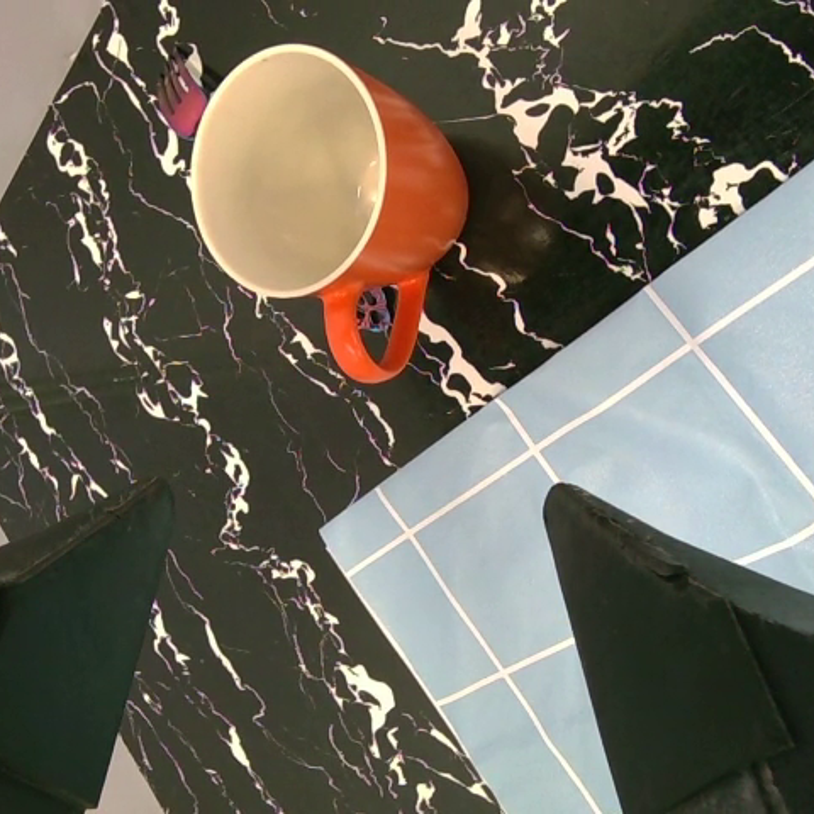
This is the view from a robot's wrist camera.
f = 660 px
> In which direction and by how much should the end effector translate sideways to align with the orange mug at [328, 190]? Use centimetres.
1.7 cm left
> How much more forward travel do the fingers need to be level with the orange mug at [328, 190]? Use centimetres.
19.0 cm
